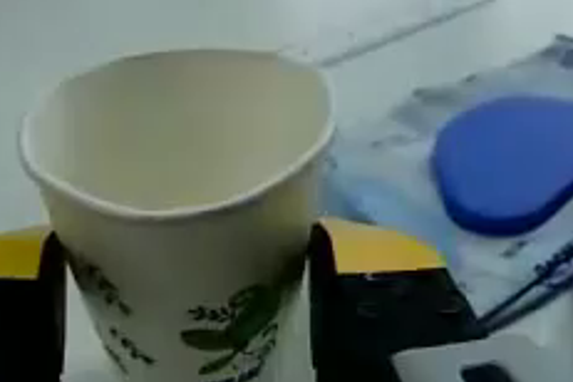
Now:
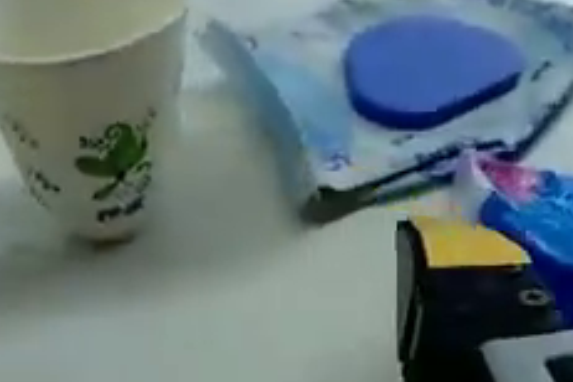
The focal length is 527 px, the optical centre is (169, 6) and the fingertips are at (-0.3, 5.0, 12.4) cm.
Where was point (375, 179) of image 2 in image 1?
[498, 305]
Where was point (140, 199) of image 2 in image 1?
[258, 366]
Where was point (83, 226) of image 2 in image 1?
out of view
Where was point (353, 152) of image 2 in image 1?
[467, 277]
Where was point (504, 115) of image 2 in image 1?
out of view
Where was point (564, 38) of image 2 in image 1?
out of view
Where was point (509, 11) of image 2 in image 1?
out of view
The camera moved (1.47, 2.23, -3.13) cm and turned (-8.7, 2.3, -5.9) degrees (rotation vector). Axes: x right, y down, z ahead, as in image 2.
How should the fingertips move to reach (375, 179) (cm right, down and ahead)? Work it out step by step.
Match in image 1: (498, 305)
Lens distortion: too large to triangulate
Estimated depth ≈ 17.3 cm
Right of the camera ≈ 7.5 cm
Down from the camera ≈ 6.3 cm
Offset = (right, down, depth) - fingertips = (7.5, 6.3, 17.3) - (-0.3, 5.0, 12.4) = (7.8, 1.3, 4.9) cm
Would closing now pinch that exact spot? no
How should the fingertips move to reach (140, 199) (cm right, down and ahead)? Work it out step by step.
Match in image 1: (258, 366)
Lens distortion: too large to triangulate
Estimated depth ≈ 16.2 cm
Right of the camera ≈ -1.0 cm
Down from the camera ≈ 6.2 cm
Offset = (right, down, depth) - fingertips = (-1.0, 6.2, 16.2) - (-0.3, 5.0, 12.4) = (-0.7, 1.2, 3.8) cm
Would closing now pinch that exact spot? no
